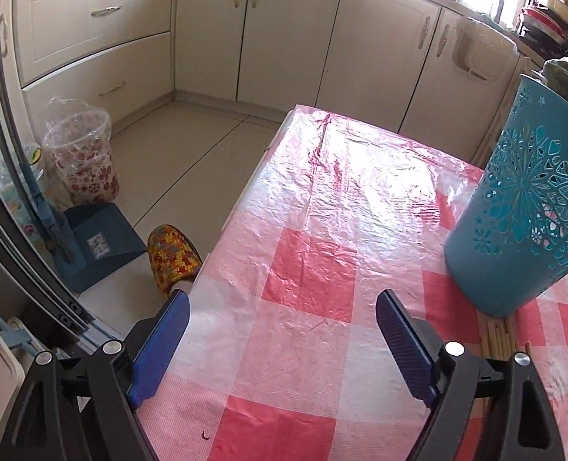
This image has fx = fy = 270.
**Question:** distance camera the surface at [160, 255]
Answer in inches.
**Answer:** It's 20.2 in away.

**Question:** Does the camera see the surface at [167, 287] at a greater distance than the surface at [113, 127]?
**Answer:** No

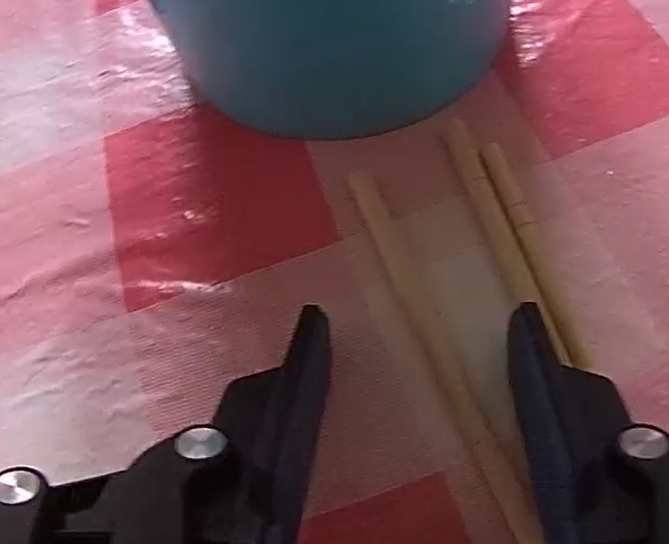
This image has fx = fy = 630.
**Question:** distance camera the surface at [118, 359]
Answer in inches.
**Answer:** It's 5.5 in away.

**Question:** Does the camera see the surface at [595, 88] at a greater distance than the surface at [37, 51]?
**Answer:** No

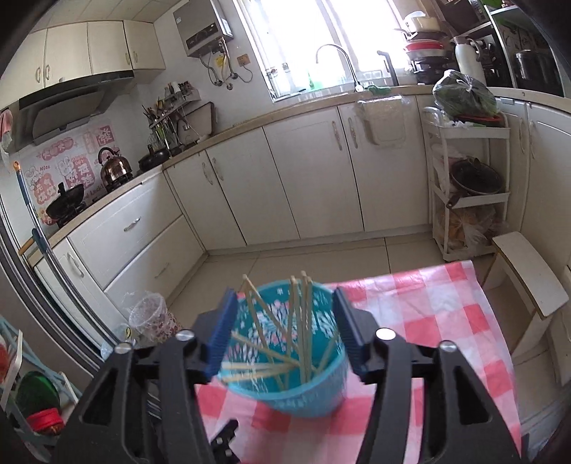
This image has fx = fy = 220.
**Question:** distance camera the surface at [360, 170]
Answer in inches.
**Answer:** It's 37.7 in away.

